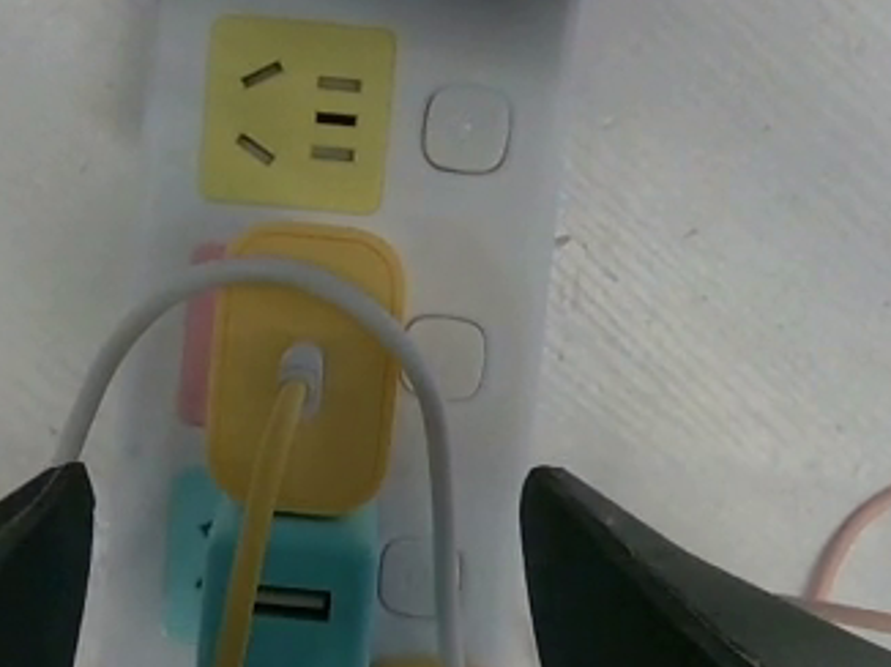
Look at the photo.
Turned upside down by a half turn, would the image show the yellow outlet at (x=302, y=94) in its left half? no
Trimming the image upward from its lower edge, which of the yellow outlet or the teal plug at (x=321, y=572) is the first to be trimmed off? the teal plug
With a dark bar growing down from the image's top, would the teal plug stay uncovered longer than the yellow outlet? yes
